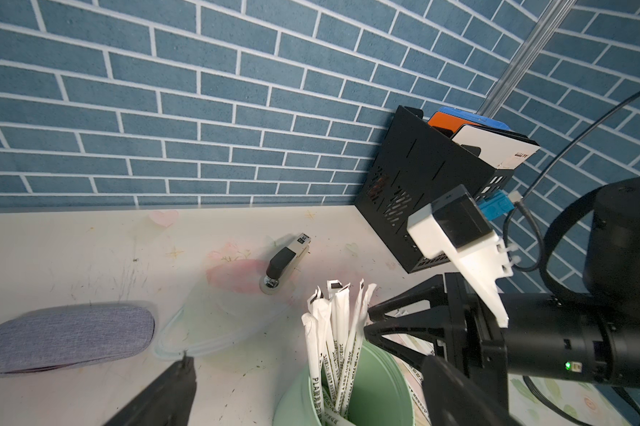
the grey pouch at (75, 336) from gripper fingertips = 35.5 centimetres.
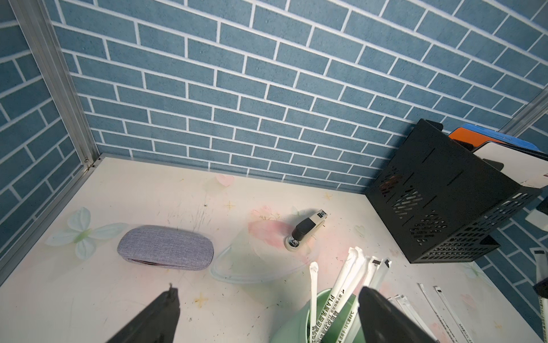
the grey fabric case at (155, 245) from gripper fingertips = 32.3 centimetres.
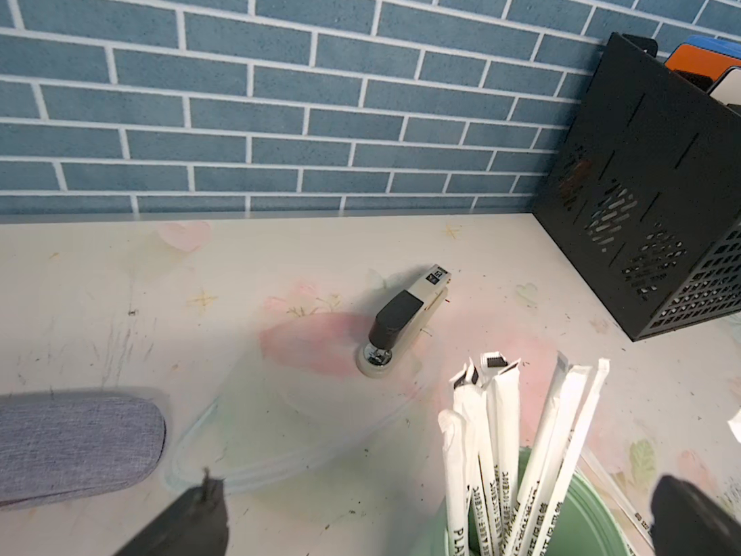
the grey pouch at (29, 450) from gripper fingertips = 35.8 centimetres.
